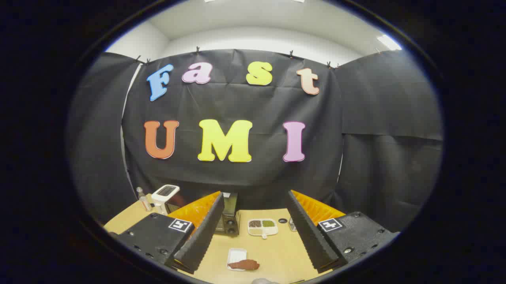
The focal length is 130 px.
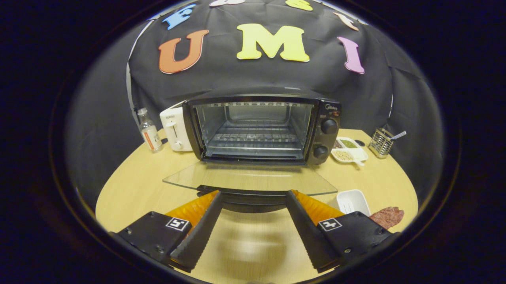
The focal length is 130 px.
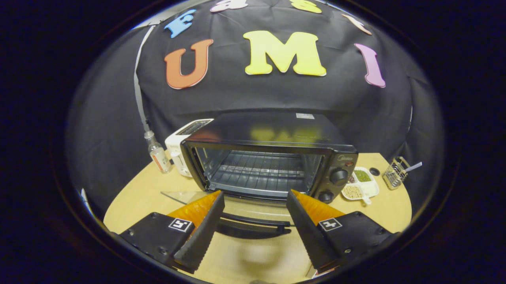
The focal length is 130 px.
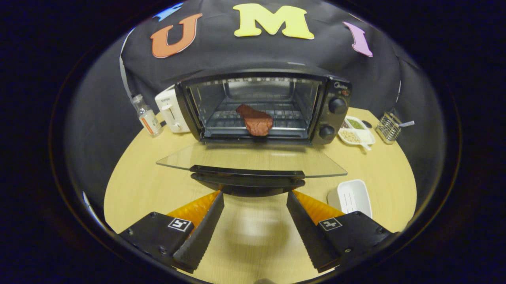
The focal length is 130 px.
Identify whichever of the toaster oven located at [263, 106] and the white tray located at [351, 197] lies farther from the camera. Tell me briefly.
I'd go with the toaster oven.

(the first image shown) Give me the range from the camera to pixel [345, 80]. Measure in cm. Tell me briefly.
It's roughly 72.0 cm from the lens.

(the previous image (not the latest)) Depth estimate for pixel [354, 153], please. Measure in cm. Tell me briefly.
It's 15.4 cm away.

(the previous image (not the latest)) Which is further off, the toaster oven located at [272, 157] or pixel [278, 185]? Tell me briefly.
The toaster oven located at [272, 157], I'd say.

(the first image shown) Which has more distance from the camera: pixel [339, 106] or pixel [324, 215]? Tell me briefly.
Pixel [339, 106] is farther.

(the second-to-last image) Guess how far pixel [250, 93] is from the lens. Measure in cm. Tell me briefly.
51.0 cm.

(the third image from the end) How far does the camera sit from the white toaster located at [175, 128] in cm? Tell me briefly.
32.9 cm.

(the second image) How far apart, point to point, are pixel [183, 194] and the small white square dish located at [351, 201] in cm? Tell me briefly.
~36.7 cm

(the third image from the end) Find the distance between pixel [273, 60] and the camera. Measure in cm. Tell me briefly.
Estimated at 47.1 cm.

